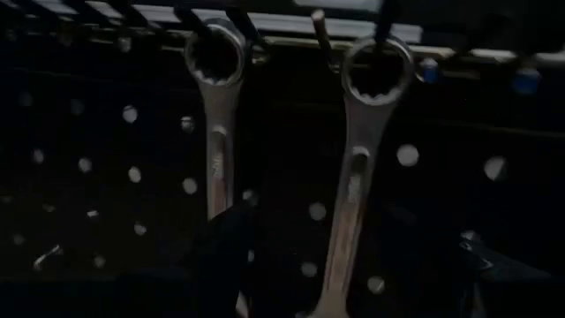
Operator: So how far away from us is point (68, 195) in this picture?
Robot: 0.164 metres.
Operator: Quick check: how far is point (387, 108) from point (195, 120)?
Robot: Close to 0.082 metres.
Operator: Now determine: point (256, 200) or point (387, 108), which is farther from the camera?
Robot: Point (256, 200) is the farther one.
Operator: Point (394, 87) is how far from the camera?
Robot: Close to 0.092 metres.
Operator: Any idea how far point (68, 195) is from point (394, 87)?
Robot: Roughly 0.180 metres.
Operator: how far is point (214, 201) from point (256, 200) in real life
Robot: Somewhere around 0.020 metres.
